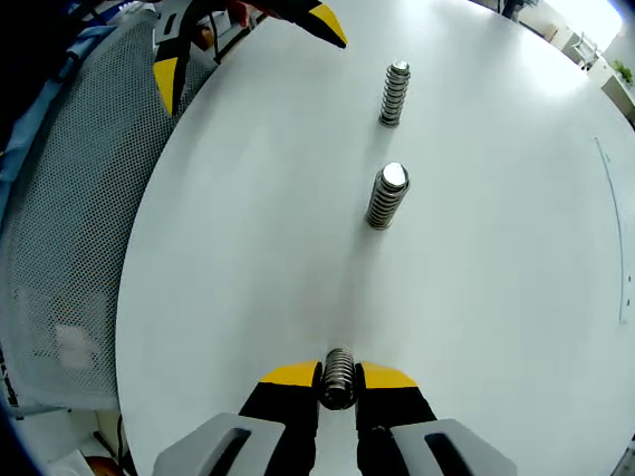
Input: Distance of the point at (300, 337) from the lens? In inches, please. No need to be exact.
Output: The depth is 5 inches.
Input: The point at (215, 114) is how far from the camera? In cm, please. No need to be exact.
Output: Roughly 19 centimeters.
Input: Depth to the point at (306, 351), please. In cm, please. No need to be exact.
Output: Maybe 14 centimeters.
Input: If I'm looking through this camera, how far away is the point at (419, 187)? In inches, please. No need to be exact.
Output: Close to 6 inches.
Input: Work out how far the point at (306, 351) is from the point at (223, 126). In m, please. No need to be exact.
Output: Close to 0.20 meters.
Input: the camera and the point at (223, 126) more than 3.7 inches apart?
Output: Yes.
